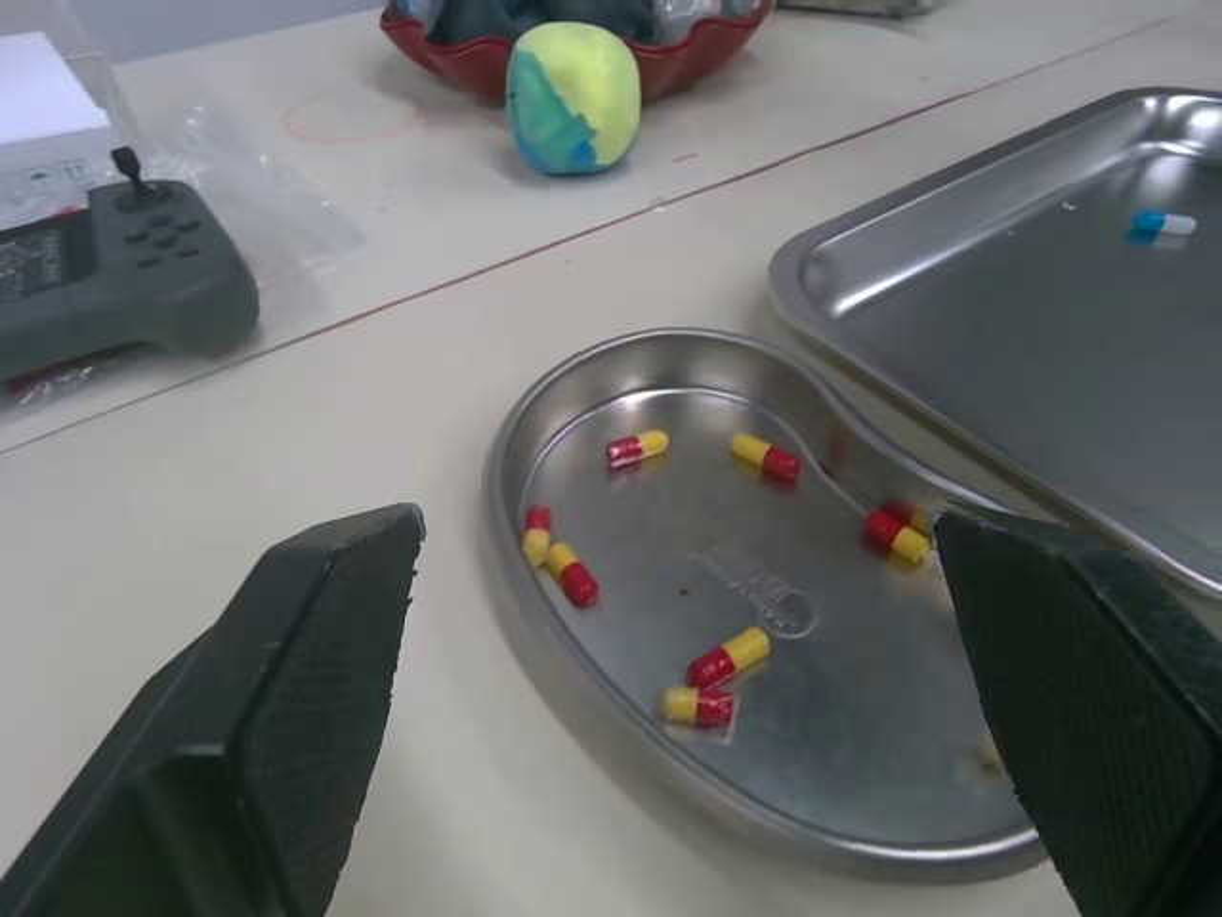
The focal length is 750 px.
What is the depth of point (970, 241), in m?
0.32
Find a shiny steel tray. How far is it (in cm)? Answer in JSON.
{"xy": [846, 763], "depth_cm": 16.8}
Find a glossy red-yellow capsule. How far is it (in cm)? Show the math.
Position in the image: (579, 583)
Opposite edges: (551, 546), (591, 602)
Span in pixels = sqrt((591 - 551)^2 + (602 - 546)^2) = 69 px
True span ≈ 1.9 cm
Depth = focal length * true span / span in pixels = 750 * 1.9 / 69 = 20.7 cm
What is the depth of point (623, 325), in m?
0.28
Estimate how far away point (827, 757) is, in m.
0.17
